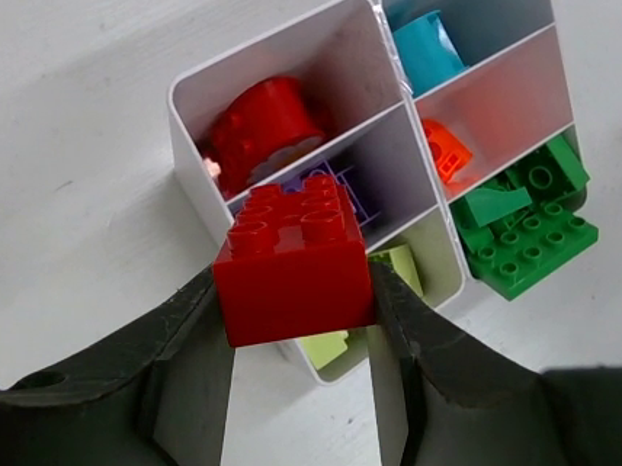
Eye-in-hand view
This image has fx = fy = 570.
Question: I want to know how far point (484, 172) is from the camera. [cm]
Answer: The camera sees point (484, 172) at a depth of 31.5 centimetres.

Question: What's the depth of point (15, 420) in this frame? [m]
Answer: Point (15, 420) sits 0.045 metres from the camera.

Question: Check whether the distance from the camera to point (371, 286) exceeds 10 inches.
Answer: nope

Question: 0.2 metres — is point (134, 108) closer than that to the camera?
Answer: nope

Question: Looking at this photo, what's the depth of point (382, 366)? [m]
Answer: Point (382, 366) has a depth from the camera of 0.109 metres.

